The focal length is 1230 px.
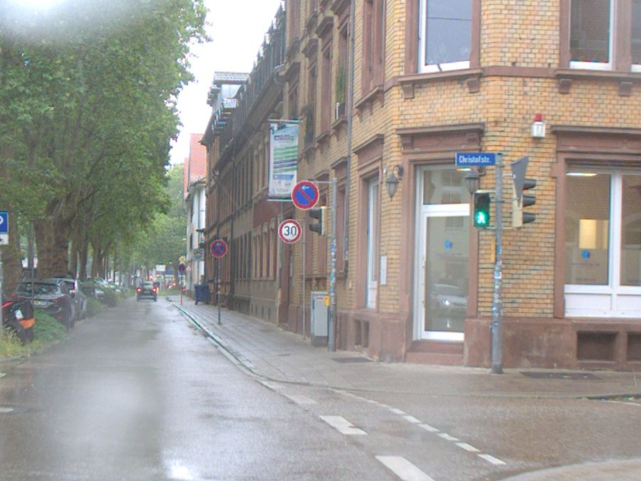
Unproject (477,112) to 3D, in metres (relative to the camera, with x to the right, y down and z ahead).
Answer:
(2.67, -2.09, 21.64)

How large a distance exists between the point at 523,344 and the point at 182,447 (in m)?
11.7

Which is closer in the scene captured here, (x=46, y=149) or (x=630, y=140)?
(x=630, y=140)

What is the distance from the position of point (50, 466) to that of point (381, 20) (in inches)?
651

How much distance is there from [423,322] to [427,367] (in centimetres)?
141

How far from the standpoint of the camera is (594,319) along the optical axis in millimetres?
21700

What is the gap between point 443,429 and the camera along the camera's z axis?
12621 mm

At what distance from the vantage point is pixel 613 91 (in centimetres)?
2189

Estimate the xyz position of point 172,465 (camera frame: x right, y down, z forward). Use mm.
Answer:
(-1178, 1702, 9652)

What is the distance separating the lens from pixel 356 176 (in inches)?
1032

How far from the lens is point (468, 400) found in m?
16.1

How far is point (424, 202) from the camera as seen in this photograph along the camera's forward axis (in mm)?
27504

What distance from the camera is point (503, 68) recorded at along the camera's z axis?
2144 cm

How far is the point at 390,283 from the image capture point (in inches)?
886

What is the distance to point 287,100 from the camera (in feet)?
131

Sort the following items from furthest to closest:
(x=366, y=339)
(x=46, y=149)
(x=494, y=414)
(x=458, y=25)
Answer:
(x=46, y=149) > (x=458, y=25) > (x=366, y=339) > (x=494, y=414)

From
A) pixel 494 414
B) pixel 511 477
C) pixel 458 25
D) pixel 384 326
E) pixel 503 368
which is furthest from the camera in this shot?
pixel 458 25

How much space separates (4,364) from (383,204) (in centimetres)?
776

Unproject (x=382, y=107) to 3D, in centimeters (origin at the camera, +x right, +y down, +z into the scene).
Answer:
(117, -239, 2369)

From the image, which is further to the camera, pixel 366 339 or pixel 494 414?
pixel 366 339

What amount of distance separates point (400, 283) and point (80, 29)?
37.2ft

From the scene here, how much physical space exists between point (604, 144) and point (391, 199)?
376cm

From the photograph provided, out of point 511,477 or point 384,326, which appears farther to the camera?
point 384,326
